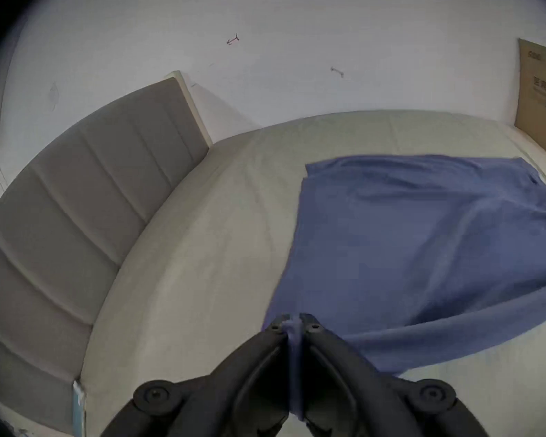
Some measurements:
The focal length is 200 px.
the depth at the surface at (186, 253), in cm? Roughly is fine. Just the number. 35
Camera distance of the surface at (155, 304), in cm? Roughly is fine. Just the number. 28
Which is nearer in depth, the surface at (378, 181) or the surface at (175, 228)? surface at (378, 181)
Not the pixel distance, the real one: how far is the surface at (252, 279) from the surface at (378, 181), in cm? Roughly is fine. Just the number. 26
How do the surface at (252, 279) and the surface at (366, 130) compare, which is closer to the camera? surface at (252, 279)
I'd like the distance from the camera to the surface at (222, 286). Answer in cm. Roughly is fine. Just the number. 27
